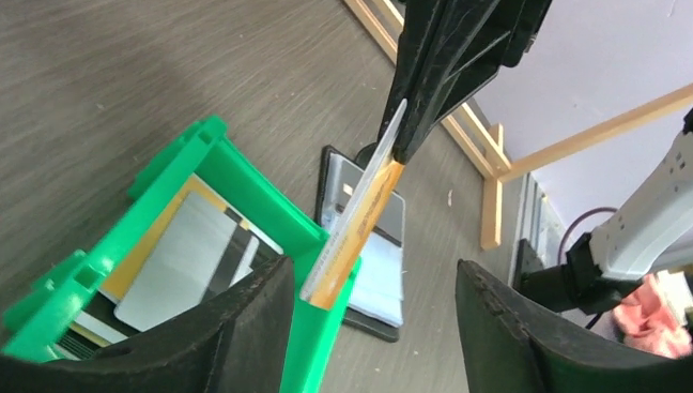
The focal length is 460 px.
[request] The spot at pixel (201, 90) to the spot at pixel (366, 373), how far, in cm?
[reply] about 24.9 centimetres
[request] From this vantage point, how far off is the spot at pixel (8, 28), in cm?
[reply] about 26.5 centimetres
[request] What's the camera depth reading for the spot at pixel (201, 90), in cm?
[reply] about 34.8 centimetres
[request] I need the actual distance from the spot at pixel (424, 210) to the spot at pixel (317, 335), not the on-screen one. Measure in cm.
[reply] about 30.4 centimetres
